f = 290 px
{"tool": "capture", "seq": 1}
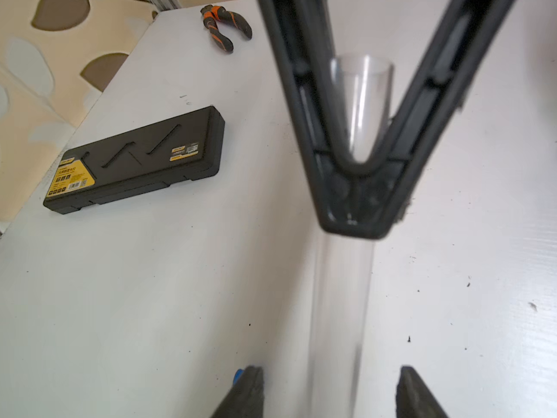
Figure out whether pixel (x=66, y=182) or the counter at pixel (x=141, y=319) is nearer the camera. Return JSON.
{"estimate": "counter at pixel (x=141, y=319)"}
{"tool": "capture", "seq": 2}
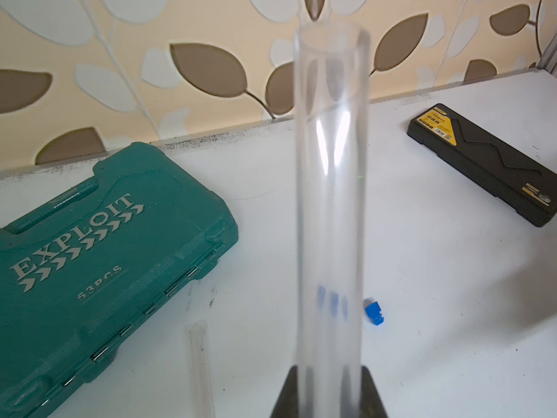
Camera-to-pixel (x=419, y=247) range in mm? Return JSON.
{"estimate_mm": 343}
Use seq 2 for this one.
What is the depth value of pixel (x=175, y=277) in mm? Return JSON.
{"estimate_mm": 314}
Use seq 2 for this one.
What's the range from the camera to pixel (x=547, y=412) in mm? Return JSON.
{"estimate_mm": 226}
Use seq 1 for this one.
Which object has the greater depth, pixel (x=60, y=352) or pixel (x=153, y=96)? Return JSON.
{"estimate": "pixel (x=153, y=96)"}
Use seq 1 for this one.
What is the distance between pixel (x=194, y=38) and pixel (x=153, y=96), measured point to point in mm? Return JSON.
{"estimate_mm": 128}
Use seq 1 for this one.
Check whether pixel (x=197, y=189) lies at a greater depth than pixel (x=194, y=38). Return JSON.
{"estimate": false}
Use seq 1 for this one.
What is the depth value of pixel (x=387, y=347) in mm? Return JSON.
{"estimate_mm": 204}
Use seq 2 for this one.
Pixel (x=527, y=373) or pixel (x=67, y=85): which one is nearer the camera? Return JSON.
{"estimate": "pixel (x=527, y=373)"}
